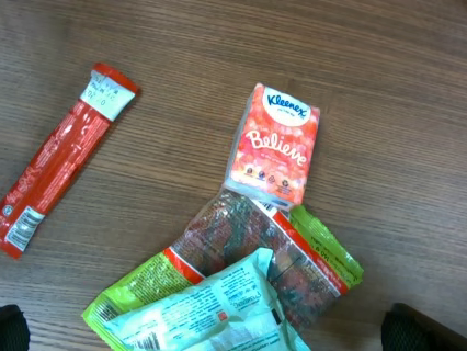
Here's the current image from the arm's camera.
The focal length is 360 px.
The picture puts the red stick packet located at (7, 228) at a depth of 10in.
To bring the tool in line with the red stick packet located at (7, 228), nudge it left.
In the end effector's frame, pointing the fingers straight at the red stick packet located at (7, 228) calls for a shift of 6in left and 2in down.
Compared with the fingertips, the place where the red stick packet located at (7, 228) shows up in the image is higher.
